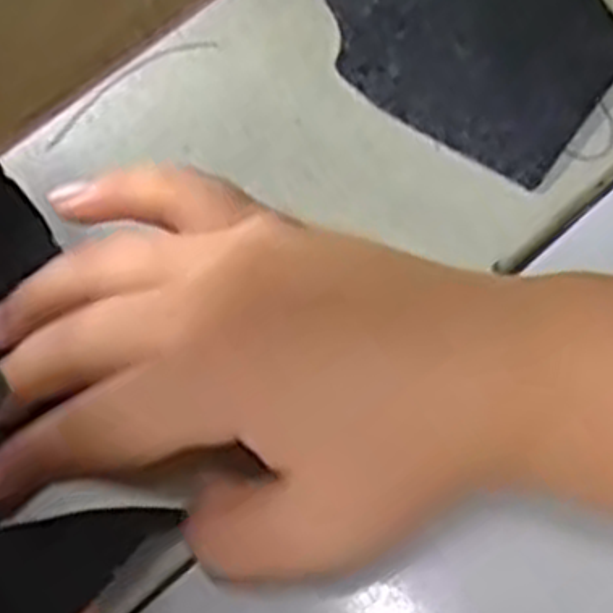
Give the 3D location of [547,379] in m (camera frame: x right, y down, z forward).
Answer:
(0.057, 0.017, 0.282)

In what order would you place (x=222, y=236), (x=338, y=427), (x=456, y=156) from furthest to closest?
(x=456, y=156)
(x=222, y=236)
(x=338, y=427)

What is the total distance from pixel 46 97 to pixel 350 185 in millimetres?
145

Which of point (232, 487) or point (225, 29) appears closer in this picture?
point (232, 487)

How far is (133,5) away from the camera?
22.7 cm

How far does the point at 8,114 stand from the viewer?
0.750ft

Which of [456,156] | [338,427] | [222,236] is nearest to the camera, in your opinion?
[338,427]

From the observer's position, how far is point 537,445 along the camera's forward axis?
0.286m

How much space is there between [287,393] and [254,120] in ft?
0.391

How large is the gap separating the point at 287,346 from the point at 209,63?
13.2 centimetres

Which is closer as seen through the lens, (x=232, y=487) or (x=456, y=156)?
(x=232, y=487)

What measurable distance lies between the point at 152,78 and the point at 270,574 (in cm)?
16.2

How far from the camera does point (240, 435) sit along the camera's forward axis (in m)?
0.285

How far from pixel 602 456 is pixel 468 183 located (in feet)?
0.339

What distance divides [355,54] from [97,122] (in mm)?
80

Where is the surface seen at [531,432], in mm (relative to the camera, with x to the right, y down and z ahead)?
(54, 30, 285)

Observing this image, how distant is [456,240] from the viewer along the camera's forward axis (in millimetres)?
353

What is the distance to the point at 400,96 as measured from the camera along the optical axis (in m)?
0.368

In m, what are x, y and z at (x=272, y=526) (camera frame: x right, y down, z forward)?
(-0.008, 0.054, 0.294)

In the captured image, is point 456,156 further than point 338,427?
Yes

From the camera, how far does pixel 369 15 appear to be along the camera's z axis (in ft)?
1.237

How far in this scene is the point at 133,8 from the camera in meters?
0.228

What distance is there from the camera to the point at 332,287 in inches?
11.26
